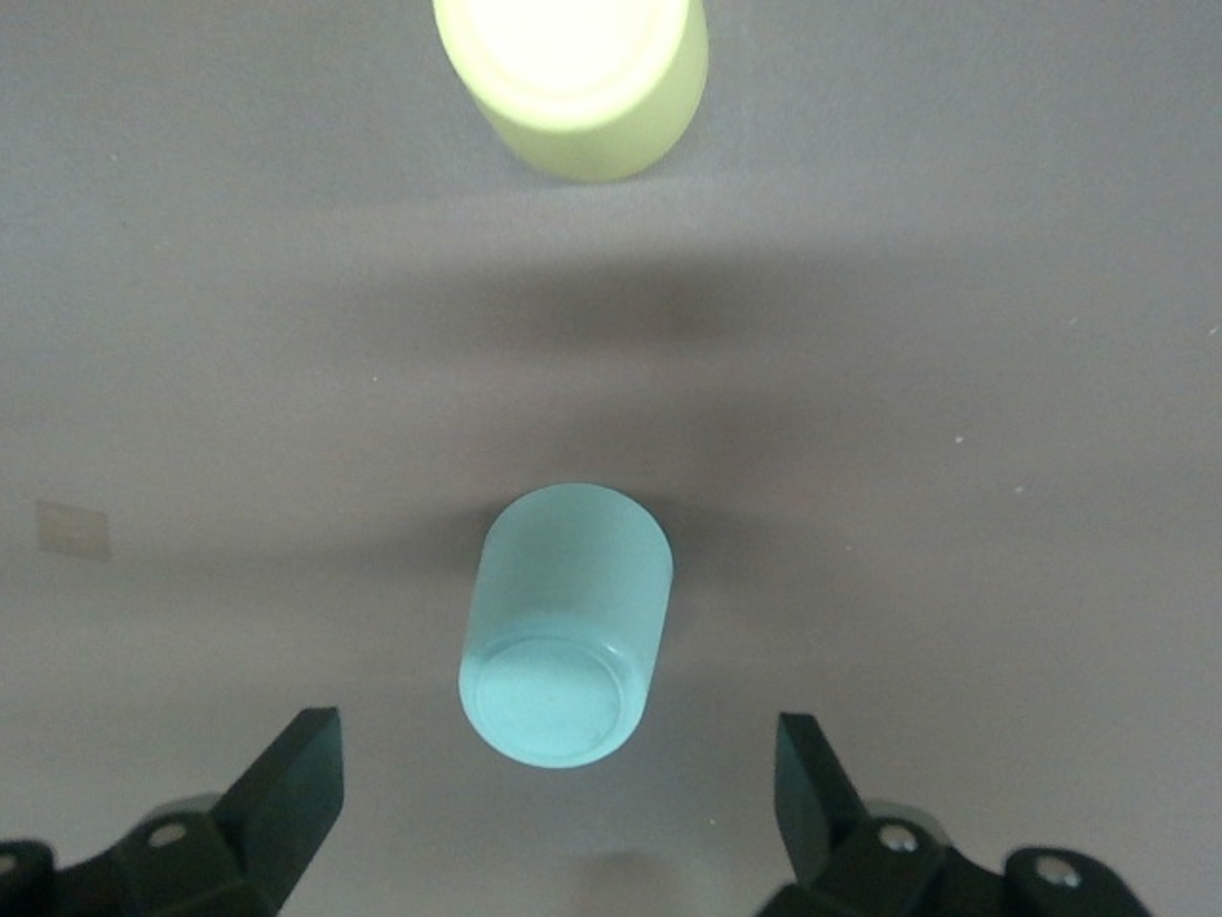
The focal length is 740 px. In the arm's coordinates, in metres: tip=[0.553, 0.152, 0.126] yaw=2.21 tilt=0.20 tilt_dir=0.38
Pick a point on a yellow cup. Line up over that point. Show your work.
Yellow cup: pixel (569, 77)
Going straight down, the gripper lands at: (587, 599)
Offset right in the image ≈ -0.001 m
Offset up in the image ≈ 0.138 m
Image right, in the arm's axes = (cos(yaw), sin(yaw)) = (cos(2.21), sin(2.21)) = (-0.597, 0.803)
Image up, in the arm's axes = (-sin(yaw), cos(yaw)) = (-0.803, -0.597)
Move = offset right · image right + offset up · image up = -0.001 · (-0.597, 0.803) + 0.138 · (-0.803, -0.597) = (-0.110, -0.083) m
New position = tip + move = (0.553, 0.152) + (-0.110, -0.083) = (0.443, 0.069) m
Distance to move = √((-0.110)² + (-0.083)²) = 0.138 m
Lined up before moving (within 0.02 m)? 0.138 ≥ 0.02, so no
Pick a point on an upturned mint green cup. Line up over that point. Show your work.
Upturned mint green cup: pixel (566, 621)
Going straight down, the gripper lands at: (587, 599)
Offset right in the image ≈ -0.006 m
Offset up in the image ≈ -0.003 m
Image right, in the arm's axes = (cos(yaw), sin(yaw)) = (cos(2.21), sin(2.21)) = (-0.597, 0.803)
Image up, in the arm's axes = (-sin(yaw), cos(yaw)) = (-0.803, -0.597)
Move = offset right · image right + offset up · image up = -0.006 · (-0.597, 0.803) + (-0.003) · (-0.803, -0.597) = (0.006, -0.003) m
New position = tip + move = (0.553, 0.152) + (0.006, -0.003) = (0.559, 0.149) m
Distance to move = √(0.006² + (-0.003)²) = 0.007 m
Lined up before moving (within 0.02 m)? 0.007 < 0.02, so yes
